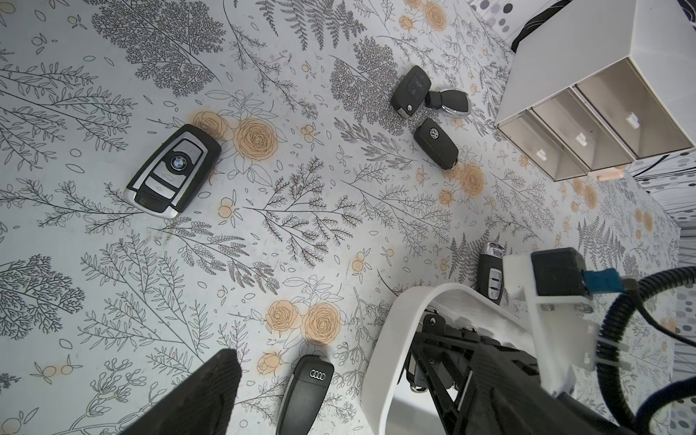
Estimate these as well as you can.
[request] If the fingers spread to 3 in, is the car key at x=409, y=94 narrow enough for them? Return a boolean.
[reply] true
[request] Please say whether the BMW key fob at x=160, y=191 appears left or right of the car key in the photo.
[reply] left
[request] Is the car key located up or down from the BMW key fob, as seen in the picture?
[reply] up
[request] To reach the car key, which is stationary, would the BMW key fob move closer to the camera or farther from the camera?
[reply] farther
